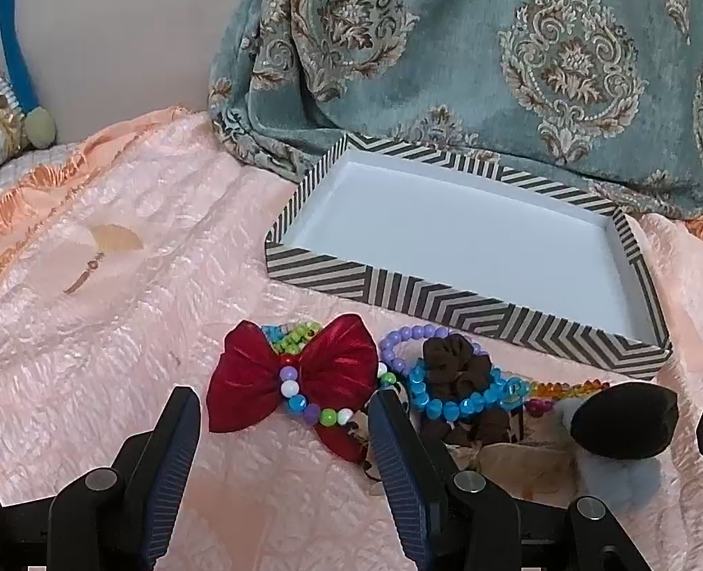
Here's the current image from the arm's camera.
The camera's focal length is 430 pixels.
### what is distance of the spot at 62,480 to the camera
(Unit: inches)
approximately 7.0 in

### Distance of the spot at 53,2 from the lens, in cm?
approximately 47.4 cm

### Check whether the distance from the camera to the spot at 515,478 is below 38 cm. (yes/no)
yes

